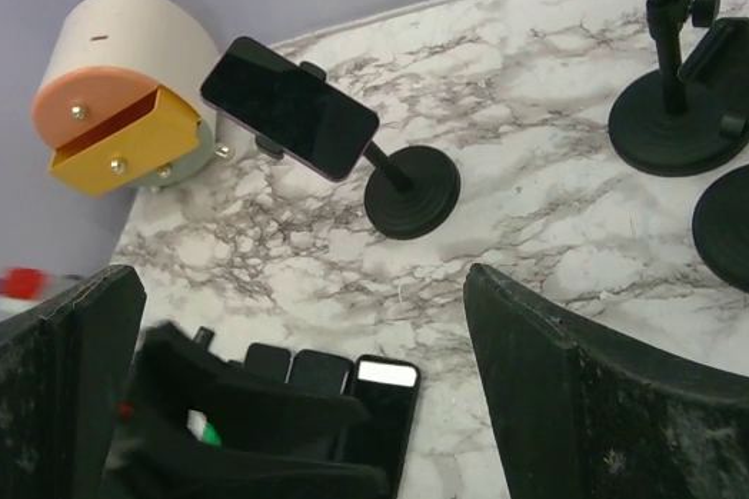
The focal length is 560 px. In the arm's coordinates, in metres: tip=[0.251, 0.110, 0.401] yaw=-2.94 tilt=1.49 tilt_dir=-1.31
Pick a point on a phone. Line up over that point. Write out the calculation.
Phone: at (262, 92)
Spot straight below the gripper: (597, 472)
Error right in the image ≈ -0.148 m
Error up in the image ≈ 0.278 m
Image right, in the arm's axes = (cos(yaw), sin(yaw)) = (cos(-2.94), sin(-2.94)) = (-0.980, -0.200)
Image up, in the arm's axes = (-sin(yaw), cos(yaw)) = (0.200, -0.980)
Move = error right × image right + error up × image up = -0.148 × (-0.980, -0.200) + 0.278 × (0.200, -0.980) = (0.201, -0.243) m
Goal = tip + move = (0.251, 0.110) + (0.201, -0.243) = (0.452, -0.133) m
Length of the move = √(0.201² + (-0.243)²) = 0.315 m
Already lined up (within 0.02 m)? 0.315 ≥ 0.02, so no
